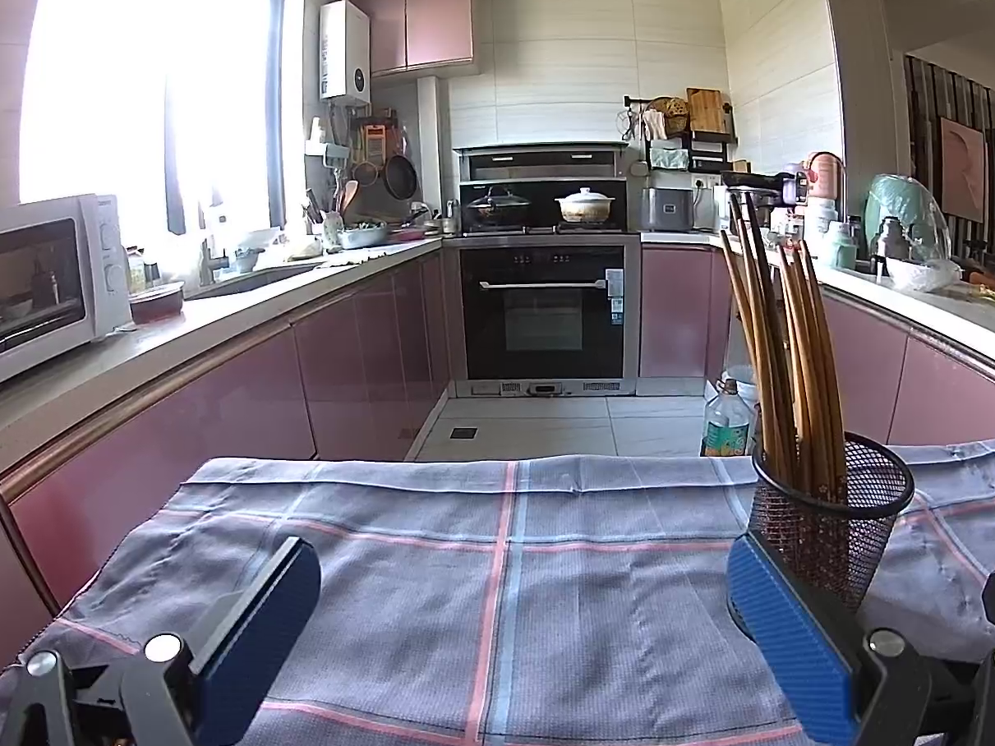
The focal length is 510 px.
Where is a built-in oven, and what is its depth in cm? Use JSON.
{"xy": [549, 307], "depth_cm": 233.6}
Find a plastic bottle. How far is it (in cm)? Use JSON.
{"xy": [726, 411], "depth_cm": 169.1}
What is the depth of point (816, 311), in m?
0.221
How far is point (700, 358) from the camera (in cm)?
236.9
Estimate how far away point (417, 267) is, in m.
1.953
